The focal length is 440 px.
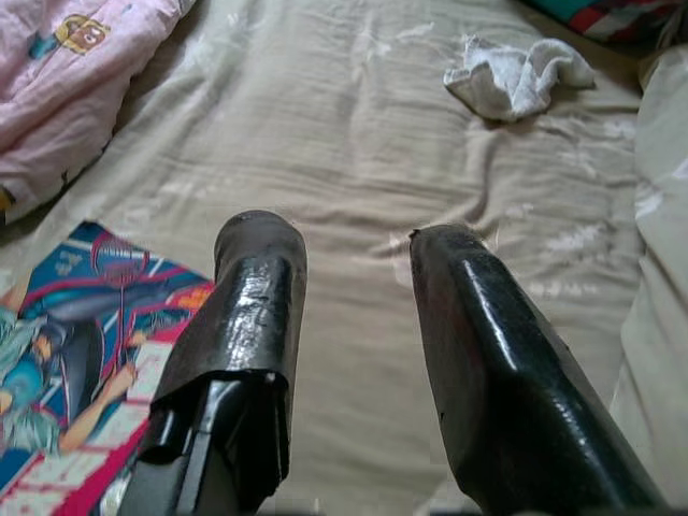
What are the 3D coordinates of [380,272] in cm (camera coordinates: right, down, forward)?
(3.5, 1.6, 38.9)

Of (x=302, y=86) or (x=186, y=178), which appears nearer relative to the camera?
(x=186, y=178)

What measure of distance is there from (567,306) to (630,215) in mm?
162

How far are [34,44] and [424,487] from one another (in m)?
0.59

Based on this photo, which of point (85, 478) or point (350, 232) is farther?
point (350, 232)

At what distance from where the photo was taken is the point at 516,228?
1.448 feet

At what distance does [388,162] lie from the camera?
1.567 ft

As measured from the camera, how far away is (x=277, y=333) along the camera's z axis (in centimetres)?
6.2

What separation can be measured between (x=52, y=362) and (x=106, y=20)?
1.411ft

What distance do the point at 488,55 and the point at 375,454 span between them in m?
0.54

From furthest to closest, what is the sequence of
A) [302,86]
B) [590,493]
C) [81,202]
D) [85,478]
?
1. [302,86]
2. [81,202]
3. [85,478]
4. [590,493]

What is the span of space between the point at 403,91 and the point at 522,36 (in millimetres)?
244

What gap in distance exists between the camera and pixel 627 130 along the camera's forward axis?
0.55 meters

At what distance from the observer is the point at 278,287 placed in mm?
66

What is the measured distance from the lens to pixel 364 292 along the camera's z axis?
1.225 feet

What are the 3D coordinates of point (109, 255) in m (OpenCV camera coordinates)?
(-0.188, 0.000, 0.350)

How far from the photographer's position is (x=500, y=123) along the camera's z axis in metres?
0.54

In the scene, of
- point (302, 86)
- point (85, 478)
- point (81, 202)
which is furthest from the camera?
point (302, 86)

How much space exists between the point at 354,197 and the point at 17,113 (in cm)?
30.9

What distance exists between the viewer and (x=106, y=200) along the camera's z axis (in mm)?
399

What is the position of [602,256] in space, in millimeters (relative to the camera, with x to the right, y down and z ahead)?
(261, 1, 429)

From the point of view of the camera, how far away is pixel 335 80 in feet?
1.82
